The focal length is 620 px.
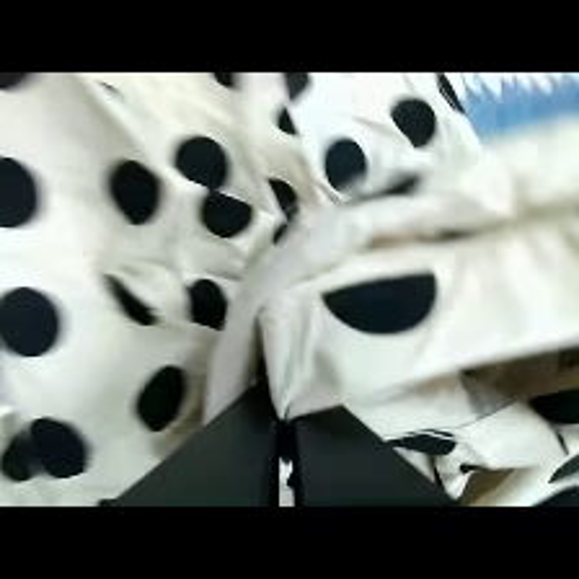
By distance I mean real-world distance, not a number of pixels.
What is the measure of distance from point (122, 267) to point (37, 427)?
6.8 centimetres

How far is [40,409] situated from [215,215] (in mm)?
100

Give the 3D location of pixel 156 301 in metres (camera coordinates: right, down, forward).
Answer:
(-0.045, 0.001, 0.246)

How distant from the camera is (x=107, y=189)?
23.6 cm

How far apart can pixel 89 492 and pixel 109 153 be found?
0.426 feet

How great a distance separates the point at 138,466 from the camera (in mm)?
240

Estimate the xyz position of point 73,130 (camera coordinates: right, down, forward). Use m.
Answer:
(-0.072, -0.062, 0.228)

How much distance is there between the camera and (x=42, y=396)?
234 mm

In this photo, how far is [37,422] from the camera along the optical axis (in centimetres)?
23.3

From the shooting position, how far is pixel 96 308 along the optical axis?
24.0cm

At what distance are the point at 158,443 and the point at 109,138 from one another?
11.8 cm

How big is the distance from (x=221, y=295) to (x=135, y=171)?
6.0 cm

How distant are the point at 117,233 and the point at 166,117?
0.049 m

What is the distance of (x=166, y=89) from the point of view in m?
0.238

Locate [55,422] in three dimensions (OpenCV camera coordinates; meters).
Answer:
(-0.081, 0.047, 0.234)

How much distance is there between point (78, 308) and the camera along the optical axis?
0.238 metres

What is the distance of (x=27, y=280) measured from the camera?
9.08 inches

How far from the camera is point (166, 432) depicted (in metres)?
0.243
